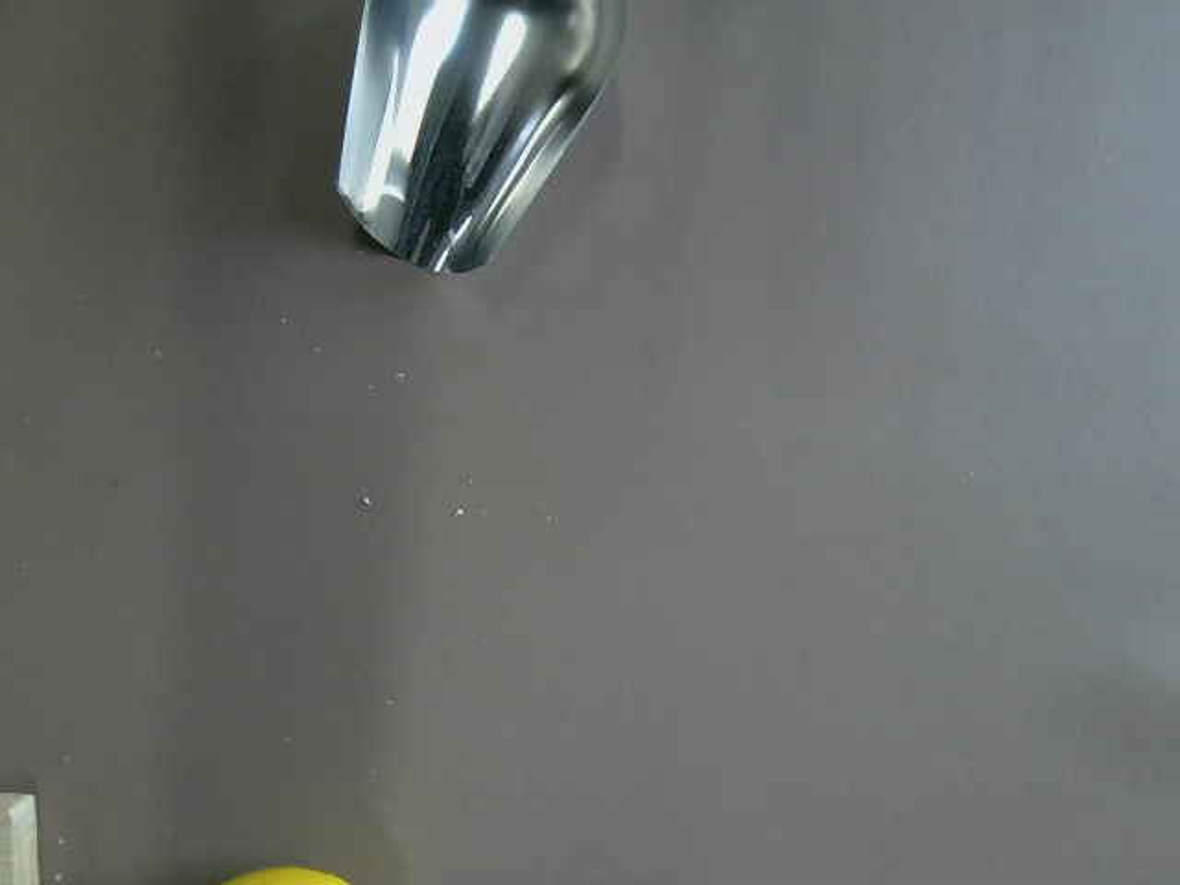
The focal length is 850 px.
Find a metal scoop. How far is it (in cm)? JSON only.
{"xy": [472, 91], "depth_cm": 33.3}
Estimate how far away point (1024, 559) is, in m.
0.37
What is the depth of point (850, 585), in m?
0.37
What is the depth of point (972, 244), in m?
0.36
